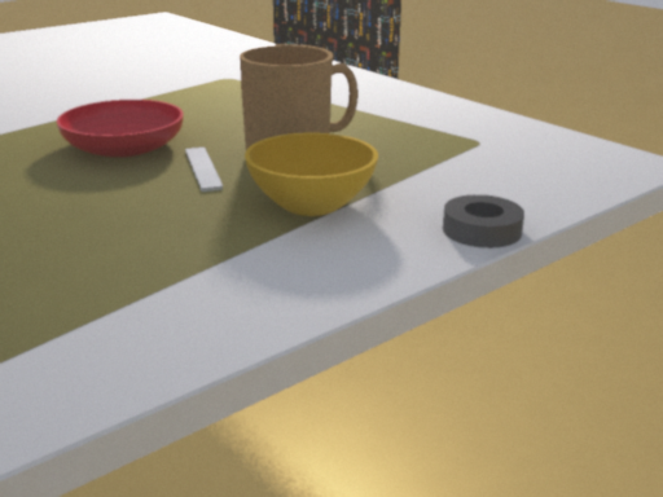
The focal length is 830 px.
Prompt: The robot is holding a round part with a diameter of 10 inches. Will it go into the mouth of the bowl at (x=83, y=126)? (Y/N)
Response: N

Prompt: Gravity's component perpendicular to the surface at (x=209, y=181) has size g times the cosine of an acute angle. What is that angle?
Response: 2 deg

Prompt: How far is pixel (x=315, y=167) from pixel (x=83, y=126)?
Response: 11 inches

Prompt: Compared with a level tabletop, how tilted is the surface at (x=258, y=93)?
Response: 88 deg

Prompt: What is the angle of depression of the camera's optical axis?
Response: 26 deg

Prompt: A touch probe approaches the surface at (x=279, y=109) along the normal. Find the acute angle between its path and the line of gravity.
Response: 88 deg

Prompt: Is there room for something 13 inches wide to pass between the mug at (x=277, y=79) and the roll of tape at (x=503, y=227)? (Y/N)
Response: N

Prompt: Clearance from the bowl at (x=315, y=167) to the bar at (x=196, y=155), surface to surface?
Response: 2 inches

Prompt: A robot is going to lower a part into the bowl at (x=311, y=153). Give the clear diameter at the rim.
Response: 4 inches

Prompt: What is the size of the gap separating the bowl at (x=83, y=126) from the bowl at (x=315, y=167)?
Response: 5 inches

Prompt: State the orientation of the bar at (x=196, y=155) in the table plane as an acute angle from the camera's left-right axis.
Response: 73 deg

